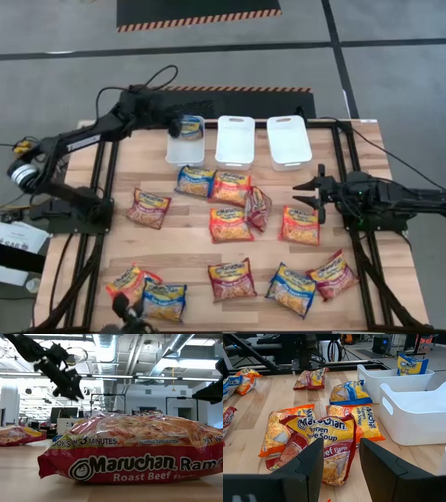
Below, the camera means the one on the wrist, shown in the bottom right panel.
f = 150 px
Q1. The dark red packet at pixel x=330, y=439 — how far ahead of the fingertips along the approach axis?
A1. ~10.2cm.

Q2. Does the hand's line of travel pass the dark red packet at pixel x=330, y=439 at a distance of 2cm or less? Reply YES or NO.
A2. NO.

